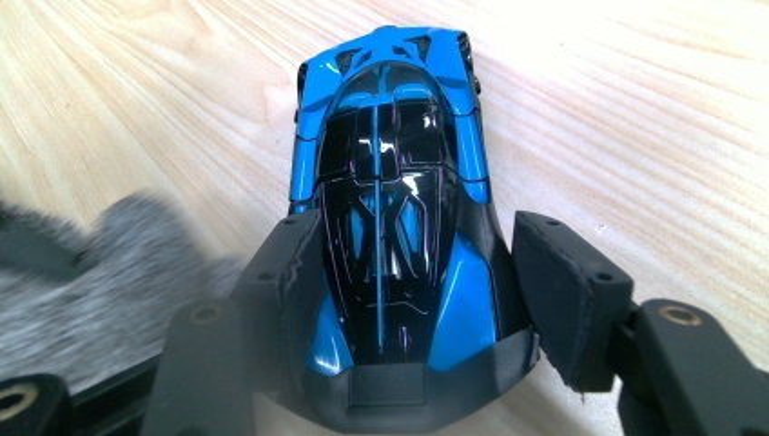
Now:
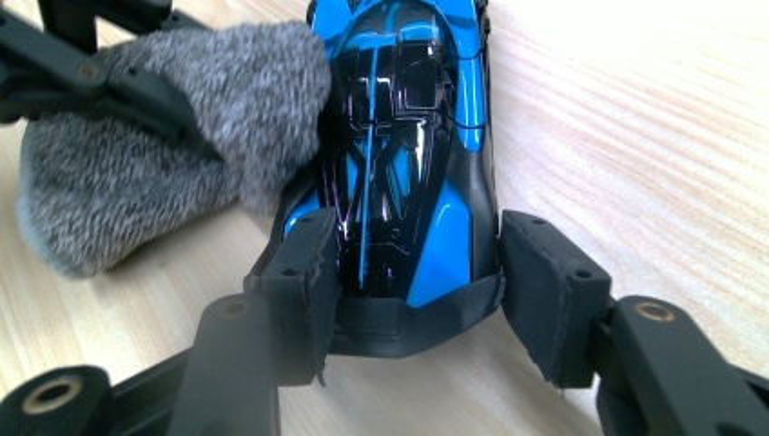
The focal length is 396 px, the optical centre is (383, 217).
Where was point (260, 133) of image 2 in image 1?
moved
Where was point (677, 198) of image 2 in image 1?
[679, 257]
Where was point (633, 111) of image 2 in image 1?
[632, 164]
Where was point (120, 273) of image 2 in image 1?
hidden
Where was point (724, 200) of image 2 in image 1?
[724, 260]
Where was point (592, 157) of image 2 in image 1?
[594, 211]
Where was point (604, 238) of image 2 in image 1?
hidden
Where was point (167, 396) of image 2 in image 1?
on the gripper
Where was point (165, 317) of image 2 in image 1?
hidden
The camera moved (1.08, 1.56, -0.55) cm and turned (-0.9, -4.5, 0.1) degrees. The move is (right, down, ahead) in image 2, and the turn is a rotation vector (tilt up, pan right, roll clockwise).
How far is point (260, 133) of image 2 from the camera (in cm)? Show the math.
Same point in image 1: it moved, so can't triangulate
Estimated depth: about 11.1 cm
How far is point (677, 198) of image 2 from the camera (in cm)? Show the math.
Same point in image 1: (679, 257)
Lens distortion: small
Corrected for the turn = (679, 257) rotated by (0.9, 4.5, -0.1) degrees = (730, 253)
Disparity in y = 253 - 198 = 55 px
Pixels from centre = 253 - 217 = 36 px
Depth = (focal length * move down - pixels from centre * move ahead) / disparity = (396 * 1.56 - 36 * (-0.55)) / 55 = (617.76 - (-19.8)) / 55 = 637.56 / 55 = 11.6 cm
